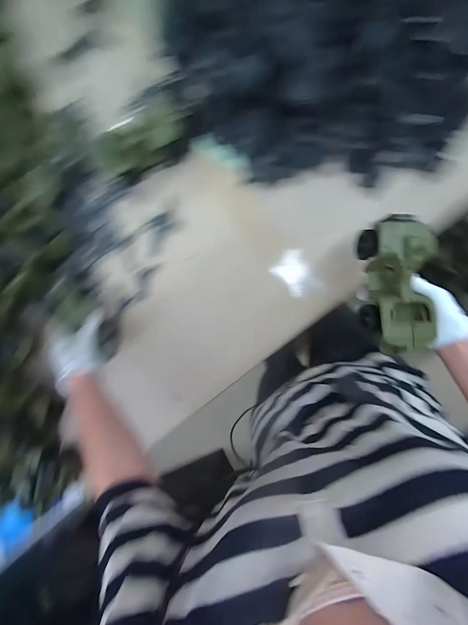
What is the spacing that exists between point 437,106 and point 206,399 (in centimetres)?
68.5

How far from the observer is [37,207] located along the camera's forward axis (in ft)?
1.658

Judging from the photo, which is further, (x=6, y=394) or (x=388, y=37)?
(x=6, y=394)

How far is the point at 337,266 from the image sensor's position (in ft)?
1.893

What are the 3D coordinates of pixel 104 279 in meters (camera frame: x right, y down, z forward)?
(-0.286, -0.072, 0.570)

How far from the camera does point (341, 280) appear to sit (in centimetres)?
58.1

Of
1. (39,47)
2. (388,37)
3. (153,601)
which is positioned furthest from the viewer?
(39,47)

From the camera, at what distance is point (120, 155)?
0.492m

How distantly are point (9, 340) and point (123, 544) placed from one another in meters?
0.491

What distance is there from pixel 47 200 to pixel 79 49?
312 mm

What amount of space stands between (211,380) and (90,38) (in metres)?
0.755

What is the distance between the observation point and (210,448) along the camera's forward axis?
56.7cm

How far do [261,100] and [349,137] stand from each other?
16.1 cm

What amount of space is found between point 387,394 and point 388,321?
10.6cm

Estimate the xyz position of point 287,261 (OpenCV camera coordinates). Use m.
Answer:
(0.126, -0.121, 0.608)

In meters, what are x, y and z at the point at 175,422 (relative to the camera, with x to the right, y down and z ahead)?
(-0.125, 0.234, 0.550)

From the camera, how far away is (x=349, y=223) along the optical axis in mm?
537

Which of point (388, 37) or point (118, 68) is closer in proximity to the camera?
point (388, 37)

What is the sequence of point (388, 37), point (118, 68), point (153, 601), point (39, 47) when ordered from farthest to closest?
point (118, 68), point (39, 47), point (388, 37), point (153, 601)

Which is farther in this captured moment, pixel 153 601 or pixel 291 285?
pixel 291 285

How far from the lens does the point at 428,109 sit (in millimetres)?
422

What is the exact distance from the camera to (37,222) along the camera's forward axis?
0.510 meters

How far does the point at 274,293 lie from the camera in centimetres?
63.4
